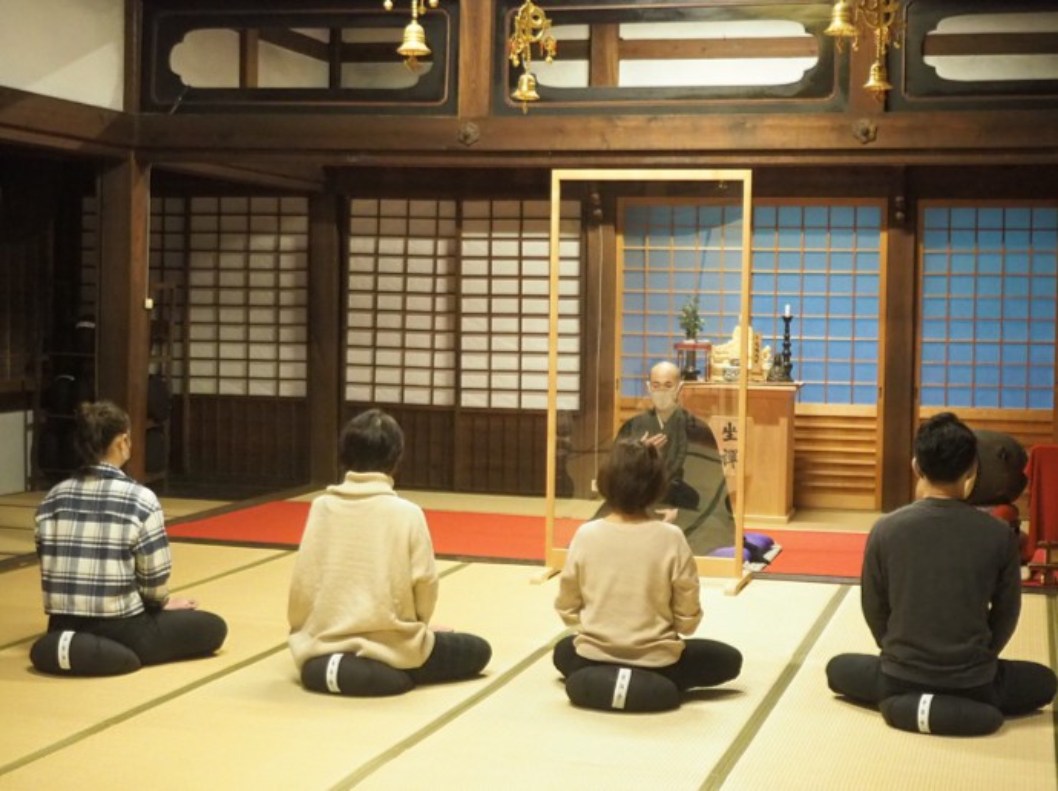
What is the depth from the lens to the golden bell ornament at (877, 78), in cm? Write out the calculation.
Edges: (878, 59), (878, 97)
Actual span across the line of sight ≈ 14.8 cm
Span in pixels = 97 − 59 = 38 px
Focal length ≈ 1540 px
Depth = focal length × actual span / span in pixels = 1540 × 14.8 / 38 = 599.8 cm
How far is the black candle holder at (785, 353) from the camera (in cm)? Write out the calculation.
Edges: (786, 307), (785, 382)
Actual span across the line of sight ≈ 41.0 cm
Span in pixels = √((786 − 785)² + (382 − 307)²) = 75 px
Depth = focal length × actual span / span in pixels = 1540 × 41.0 / 75 = 841.9 cm
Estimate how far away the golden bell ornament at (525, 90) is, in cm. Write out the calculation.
Edges: (525, 72), (525, 104)
Actual span across the line of sight ≈ 13.9 cm
Span in pixels = 104 − 72 = 32 px
Depth = focal length × actual span / span in pixels = 1540 × 13.9 / 32 = 668.9 cm
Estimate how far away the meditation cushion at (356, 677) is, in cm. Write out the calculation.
Edges: (299, 671), (413, 679)
Actual span across the line of sight ≈ 31.4 cm
Span in pixels = √((413 − 299)² + (679 − 671)²) = 114 px
Depth = focal length × actual span / span in pixels = 1540 × 31.4 / 114 = 424.2 cm
